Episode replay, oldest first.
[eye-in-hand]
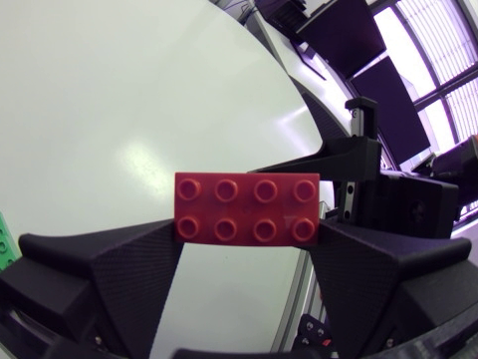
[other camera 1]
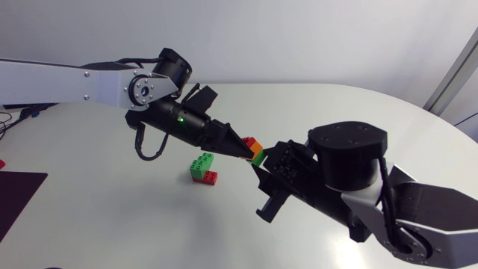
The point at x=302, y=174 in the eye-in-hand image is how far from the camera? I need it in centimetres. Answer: 9.9 cm.
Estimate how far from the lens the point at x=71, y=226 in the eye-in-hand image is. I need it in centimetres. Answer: 18.7 cm.
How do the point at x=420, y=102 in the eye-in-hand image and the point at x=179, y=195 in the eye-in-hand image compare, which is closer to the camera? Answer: The point at x=179, y=195 in the eye-in-hand image.
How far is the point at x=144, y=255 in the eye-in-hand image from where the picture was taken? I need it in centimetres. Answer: 7.4 cm.
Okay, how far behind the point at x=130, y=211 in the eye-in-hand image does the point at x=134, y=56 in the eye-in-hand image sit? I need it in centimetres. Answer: 8.2 cm.
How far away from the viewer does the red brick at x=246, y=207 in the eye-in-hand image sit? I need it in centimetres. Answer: 9.8 cm.
